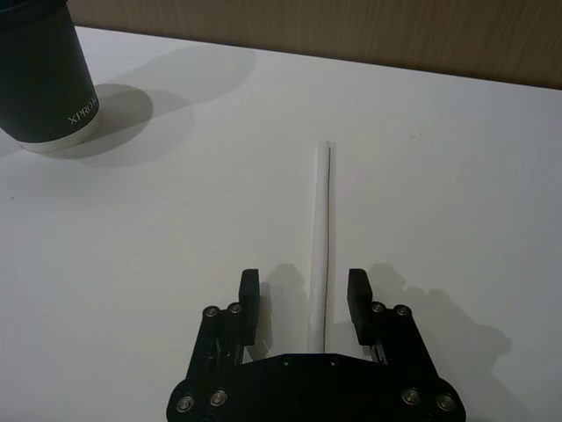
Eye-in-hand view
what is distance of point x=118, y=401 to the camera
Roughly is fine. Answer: 159 millimetres.
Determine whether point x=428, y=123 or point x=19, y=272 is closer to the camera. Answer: Point x=19, y=272.
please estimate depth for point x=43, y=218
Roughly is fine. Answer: 215 millimetres.
